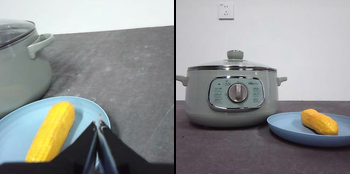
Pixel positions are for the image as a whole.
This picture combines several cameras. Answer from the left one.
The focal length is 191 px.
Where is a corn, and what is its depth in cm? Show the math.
Pixel: (52, 131)
Endpoints: (39, 128), (64, 140)
Apparent size = sqrt((64 - 39)^2 + (140 - 128)^2) = 28 px
Actual size: about 4.0 cm
Depth = focal length * actual size / apparent size = 191 * 4.0 / 28 = 27.3 cm
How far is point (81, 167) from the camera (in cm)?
7.2
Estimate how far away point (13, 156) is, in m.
0.283
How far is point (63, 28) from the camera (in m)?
0.843
